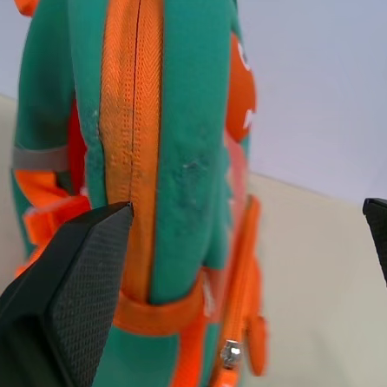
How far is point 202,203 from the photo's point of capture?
0.341 ft

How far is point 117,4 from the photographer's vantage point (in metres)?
0.11

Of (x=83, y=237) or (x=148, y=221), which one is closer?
(x=83, y=237)

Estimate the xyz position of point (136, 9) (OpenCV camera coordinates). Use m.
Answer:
(-0.017, -0.057, 0.106)

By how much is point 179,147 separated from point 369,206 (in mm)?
59

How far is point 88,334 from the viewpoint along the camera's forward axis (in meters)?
0.07

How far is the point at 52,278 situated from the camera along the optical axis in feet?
0.20

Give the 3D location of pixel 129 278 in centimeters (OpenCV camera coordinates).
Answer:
(-1.9, 2.6, 10.6)

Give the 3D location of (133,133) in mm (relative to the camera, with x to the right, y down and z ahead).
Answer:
(-18, -18, 105)

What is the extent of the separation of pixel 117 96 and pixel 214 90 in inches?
1.14

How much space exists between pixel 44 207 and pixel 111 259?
5.02 inches

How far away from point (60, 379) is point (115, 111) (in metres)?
0.07

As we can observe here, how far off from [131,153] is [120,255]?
3.1 centimetres

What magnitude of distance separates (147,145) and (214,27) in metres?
0.04

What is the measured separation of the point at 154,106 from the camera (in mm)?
104

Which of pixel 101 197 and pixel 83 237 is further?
pixel 101 197

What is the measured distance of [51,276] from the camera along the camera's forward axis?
0.208ft

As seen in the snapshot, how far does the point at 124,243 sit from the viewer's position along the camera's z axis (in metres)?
0.10

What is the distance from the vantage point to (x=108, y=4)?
0.363ft

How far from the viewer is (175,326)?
11.4 centimetres
